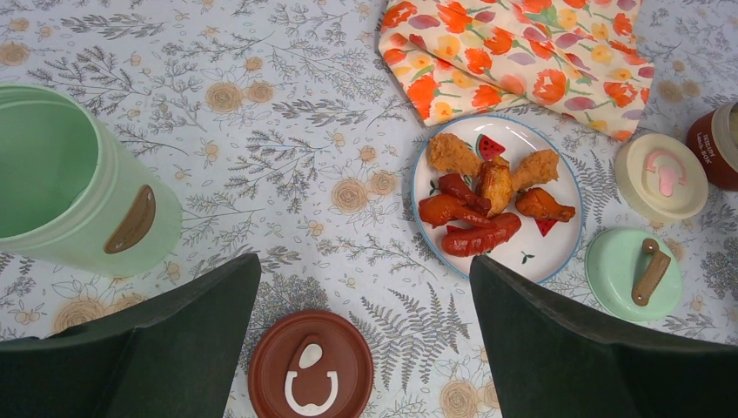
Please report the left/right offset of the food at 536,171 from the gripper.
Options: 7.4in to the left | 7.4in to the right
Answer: 7.4in to the right
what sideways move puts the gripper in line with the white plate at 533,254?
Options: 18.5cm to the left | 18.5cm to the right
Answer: 18.5cm to the right
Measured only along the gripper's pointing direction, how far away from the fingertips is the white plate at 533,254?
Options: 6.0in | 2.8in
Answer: 6.0in
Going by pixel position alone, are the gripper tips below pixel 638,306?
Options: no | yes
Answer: no
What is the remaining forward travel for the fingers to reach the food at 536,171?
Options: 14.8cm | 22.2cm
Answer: 22.2cm
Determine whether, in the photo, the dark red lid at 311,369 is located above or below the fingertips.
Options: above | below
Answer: below
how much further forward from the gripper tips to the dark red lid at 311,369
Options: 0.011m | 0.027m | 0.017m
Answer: 0.027m
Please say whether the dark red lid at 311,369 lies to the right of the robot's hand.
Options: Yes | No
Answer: No
